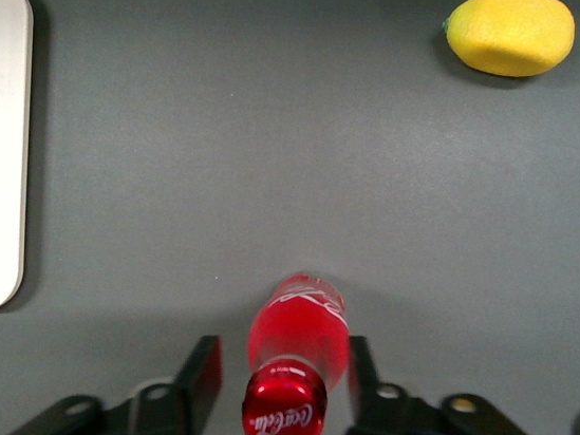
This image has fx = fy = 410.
The bottle at (297, 326) appears at a camera distance of 17.4 centimetres.
The point at (413, 110) appears at a camera distance of 31.0 centimetres.
Relative to the camera, the point at (485, 249) sits at a depth of 30.4 centimetres.
Relative to the camera, the point at (180, 313) sits at a depth of 31.9 centimetres.
The range from the camera to the point at (562, 365) is 29.8 centimetres.
